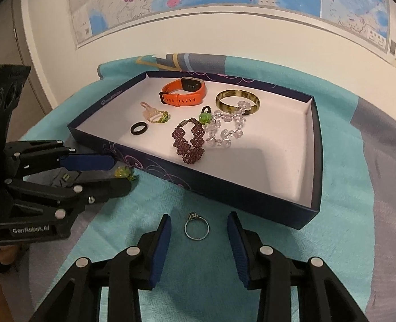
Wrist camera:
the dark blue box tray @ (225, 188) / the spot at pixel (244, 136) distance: 0.09 m
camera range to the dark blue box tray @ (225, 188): 0.12 m
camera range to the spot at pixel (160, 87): 0.28 m
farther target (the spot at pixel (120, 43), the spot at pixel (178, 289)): The spot at pixel (120, 43)
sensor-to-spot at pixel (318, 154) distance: 0.13 m
